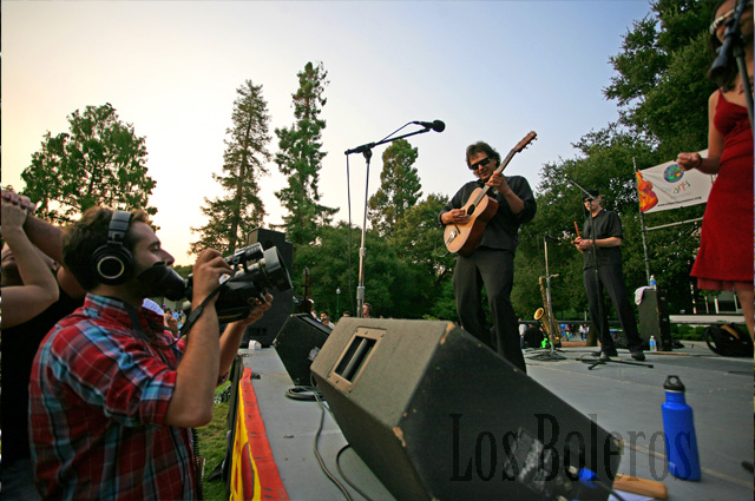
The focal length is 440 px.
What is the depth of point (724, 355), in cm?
183.4
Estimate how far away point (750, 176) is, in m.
1.536
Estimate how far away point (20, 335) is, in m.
2.379
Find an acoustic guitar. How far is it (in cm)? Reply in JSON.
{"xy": [479, 211], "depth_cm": 331.7}
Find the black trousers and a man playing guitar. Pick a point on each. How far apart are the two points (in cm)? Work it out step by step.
Black trousers: pixel (497, 296), depth: about 305.6 cm
Man playing guitar: pixel (490, 251), depth: about 322.7 cm
Offset across the image: about 31.4 cm
Depth offset = 322.7 - 305.6 = 17.1 cm
Straight-line distance = sqrt(offset across the image^2 + depth offset^2) = sqrt(31.4^2 + 17.1^2) = 35.8 cm
